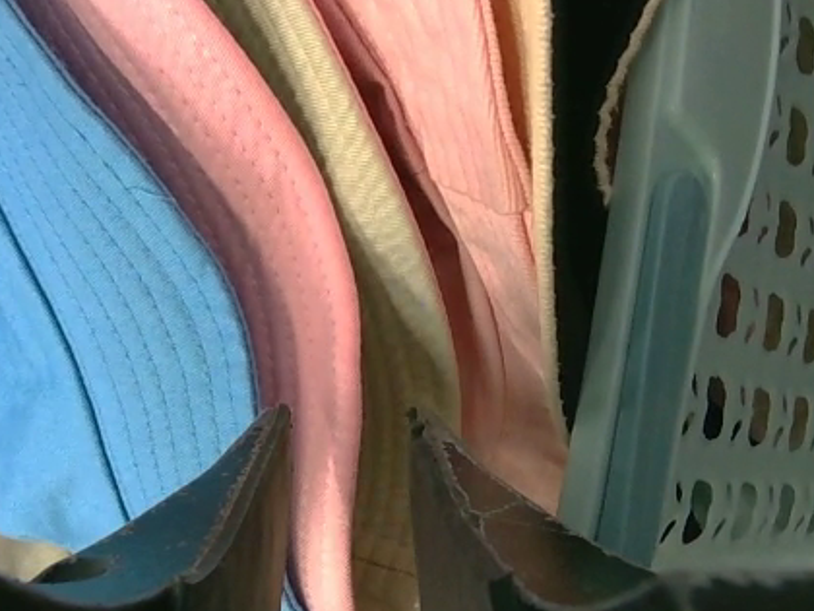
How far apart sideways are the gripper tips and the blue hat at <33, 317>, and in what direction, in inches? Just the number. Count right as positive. -3.0
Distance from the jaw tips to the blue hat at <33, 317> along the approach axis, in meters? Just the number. 0.041
